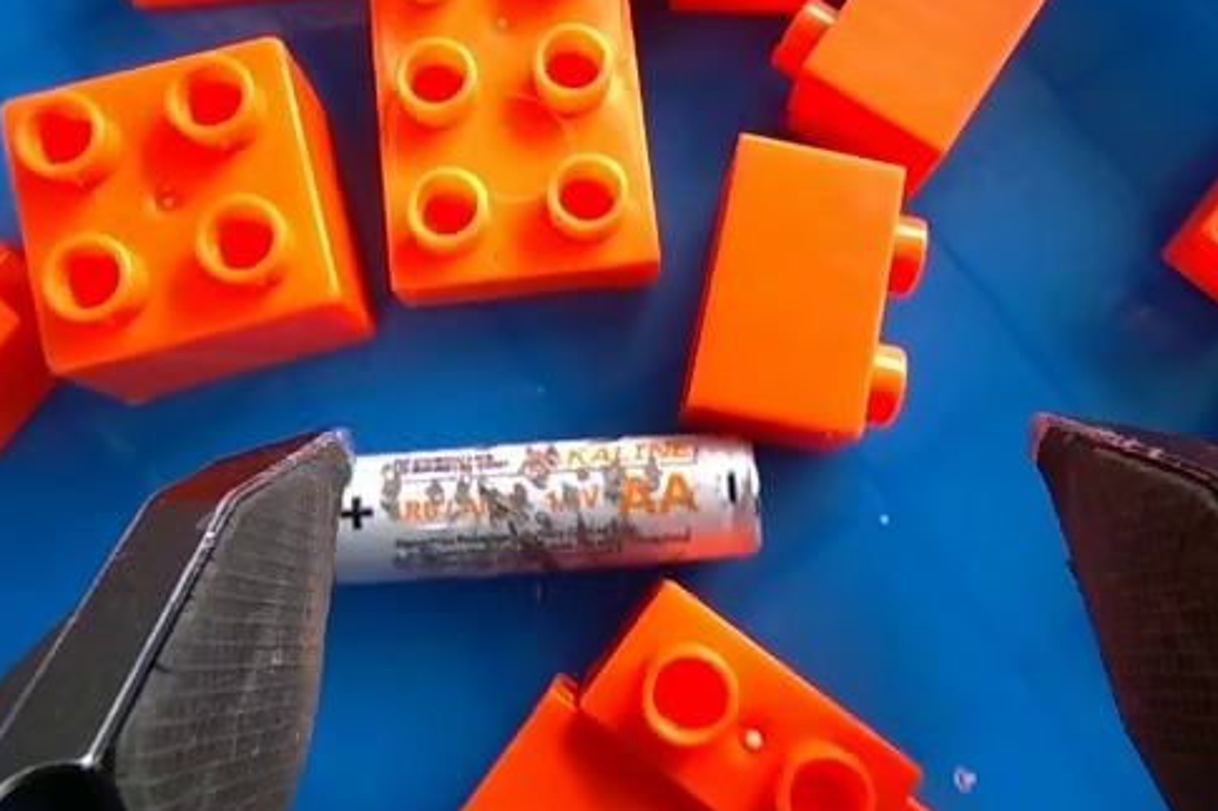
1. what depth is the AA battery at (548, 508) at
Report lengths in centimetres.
approximately 10.8 centimetres
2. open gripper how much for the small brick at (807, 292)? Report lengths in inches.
approximately 0.8 inches
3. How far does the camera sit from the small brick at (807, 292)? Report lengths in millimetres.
approximately 109 millimetres
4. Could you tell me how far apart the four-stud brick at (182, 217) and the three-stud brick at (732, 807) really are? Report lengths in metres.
approximately 0.083 metres
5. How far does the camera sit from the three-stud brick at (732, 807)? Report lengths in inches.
approximately 3.8 inches
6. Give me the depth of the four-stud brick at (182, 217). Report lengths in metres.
approximately 0.106 metres
